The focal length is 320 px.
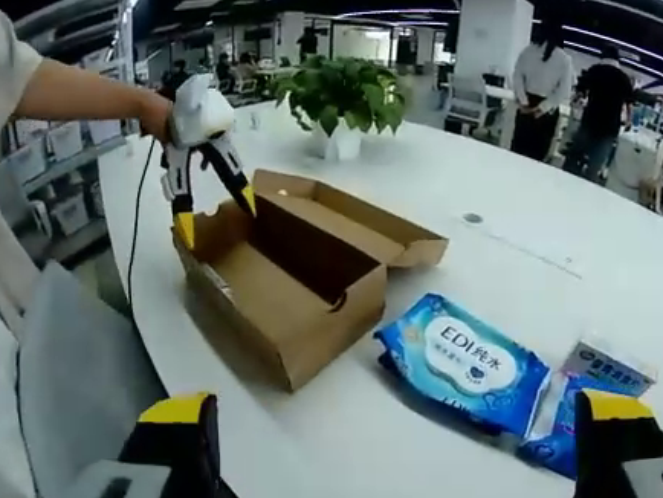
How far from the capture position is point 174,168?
355 millimetres

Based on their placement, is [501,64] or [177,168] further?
[501,64]

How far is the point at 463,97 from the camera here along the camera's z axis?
2944mm

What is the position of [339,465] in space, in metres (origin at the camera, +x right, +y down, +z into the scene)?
(-0.001, 0.199, 0.250)

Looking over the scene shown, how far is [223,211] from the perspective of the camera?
502 millimetres

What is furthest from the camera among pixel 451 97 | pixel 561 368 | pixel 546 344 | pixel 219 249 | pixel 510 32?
pixel 510 32

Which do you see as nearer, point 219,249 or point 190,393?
point 190,393

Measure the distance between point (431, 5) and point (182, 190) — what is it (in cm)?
654.4

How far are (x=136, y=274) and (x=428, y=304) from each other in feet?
1.612

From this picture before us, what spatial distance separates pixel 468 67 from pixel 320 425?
19.321 ft

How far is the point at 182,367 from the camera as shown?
13.77 inches

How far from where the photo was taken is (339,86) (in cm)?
72.7

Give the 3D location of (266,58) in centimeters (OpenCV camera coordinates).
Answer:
(-152.4, -391.3, 579.2)

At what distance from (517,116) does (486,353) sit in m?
2.620

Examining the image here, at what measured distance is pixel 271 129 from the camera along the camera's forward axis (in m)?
1.258

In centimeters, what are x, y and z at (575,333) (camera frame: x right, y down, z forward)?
(32.8, 11.8, 33.6)

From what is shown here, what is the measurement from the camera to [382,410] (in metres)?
0.295

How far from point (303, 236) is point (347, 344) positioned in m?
0.167

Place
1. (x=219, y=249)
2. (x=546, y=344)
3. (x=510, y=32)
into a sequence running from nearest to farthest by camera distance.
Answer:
(x=546, y=344) < (x=219, y=249) < (x=510, y=32)

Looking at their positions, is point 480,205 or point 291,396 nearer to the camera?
point 291,396

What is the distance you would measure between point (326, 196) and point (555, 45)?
235.9 centimetres

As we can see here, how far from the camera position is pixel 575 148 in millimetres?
2079

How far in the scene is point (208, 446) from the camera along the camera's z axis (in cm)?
8.1
